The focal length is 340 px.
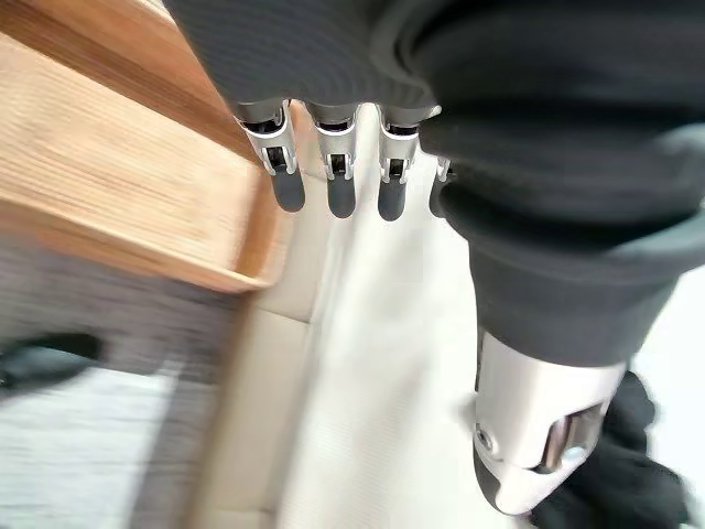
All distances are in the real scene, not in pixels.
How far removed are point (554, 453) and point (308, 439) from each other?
37.5cm

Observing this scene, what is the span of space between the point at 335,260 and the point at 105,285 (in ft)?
1.197

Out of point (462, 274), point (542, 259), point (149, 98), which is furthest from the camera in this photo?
point (149, 98)

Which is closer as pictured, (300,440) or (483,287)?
(483,287)

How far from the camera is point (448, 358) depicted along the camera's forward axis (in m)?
0.361

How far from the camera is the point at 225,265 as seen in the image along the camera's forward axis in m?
0.532

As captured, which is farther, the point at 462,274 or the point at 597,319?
the point at 462,274

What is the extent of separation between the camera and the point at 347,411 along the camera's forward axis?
390 mm

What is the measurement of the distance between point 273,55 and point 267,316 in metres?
0.397

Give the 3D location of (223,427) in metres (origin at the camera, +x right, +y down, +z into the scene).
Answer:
(-0.162, 0.168, 0.409)

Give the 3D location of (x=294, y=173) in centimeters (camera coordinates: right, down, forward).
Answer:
(-2.9, -4.9, 15.3)

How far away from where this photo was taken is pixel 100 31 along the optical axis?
451 mm

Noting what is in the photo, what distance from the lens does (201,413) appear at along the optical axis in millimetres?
579

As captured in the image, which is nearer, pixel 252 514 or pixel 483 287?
pixel 483 287

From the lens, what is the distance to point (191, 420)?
1.873 feet

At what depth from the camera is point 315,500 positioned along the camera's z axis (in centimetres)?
37.8

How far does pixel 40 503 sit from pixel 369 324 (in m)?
0.510

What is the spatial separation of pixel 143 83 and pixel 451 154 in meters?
0.604

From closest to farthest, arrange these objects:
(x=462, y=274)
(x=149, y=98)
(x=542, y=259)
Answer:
(x=542, y=259) < (x=462, y=274) < (x=149, y=98)

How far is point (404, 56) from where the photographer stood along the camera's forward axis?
62mm

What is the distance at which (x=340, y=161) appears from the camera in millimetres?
158

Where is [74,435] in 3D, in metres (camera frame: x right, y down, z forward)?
(-0.405, 0.215, 0.489)

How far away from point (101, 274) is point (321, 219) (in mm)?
352
